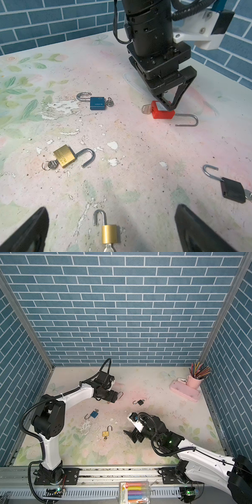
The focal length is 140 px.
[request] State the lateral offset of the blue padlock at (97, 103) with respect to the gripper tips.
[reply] Left: 2.5 centimeters
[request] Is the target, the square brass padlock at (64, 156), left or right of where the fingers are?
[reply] Left
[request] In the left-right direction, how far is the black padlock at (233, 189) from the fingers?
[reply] Right: 20.3 centimeters
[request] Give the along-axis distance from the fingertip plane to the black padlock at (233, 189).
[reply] Approximately 10.4 centimeters
